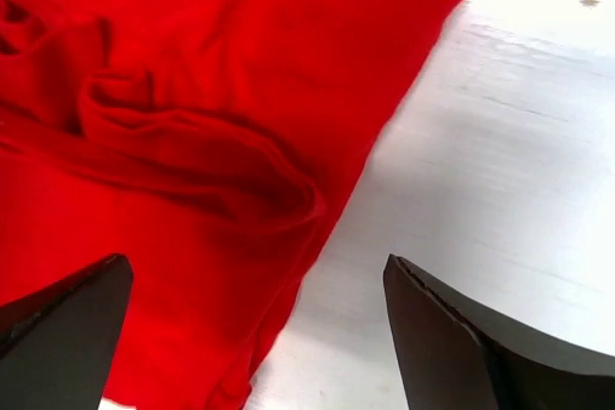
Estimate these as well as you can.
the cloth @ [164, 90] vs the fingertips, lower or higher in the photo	higher
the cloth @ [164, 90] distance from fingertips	86 mm
